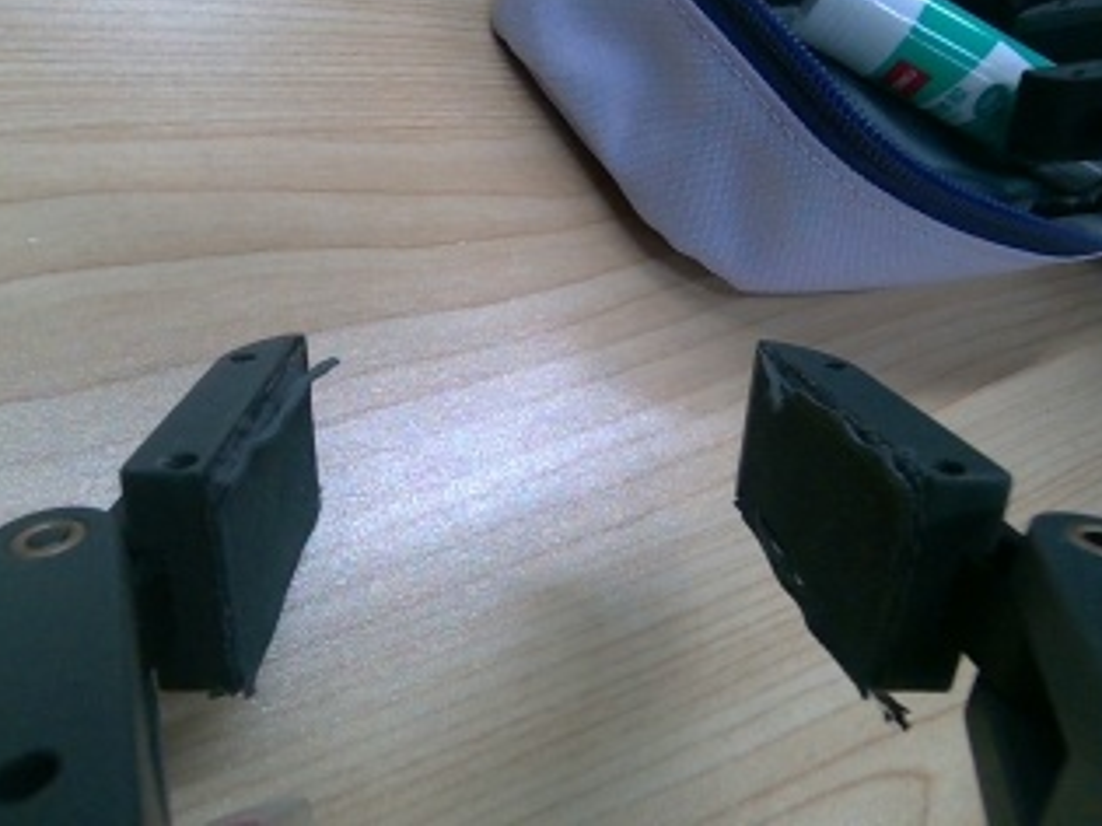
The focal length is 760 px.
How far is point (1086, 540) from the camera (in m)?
0.07
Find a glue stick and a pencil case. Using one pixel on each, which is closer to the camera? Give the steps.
Glue stick: at (900, 36), depth ≈ 20.6 cm
Pencil case: at (788, 173), depth ≈ 13.1 cm
Comparison: 13.1 < 20.6
Answer: pencil case
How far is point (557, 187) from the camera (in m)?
0.16
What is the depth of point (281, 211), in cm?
12.9
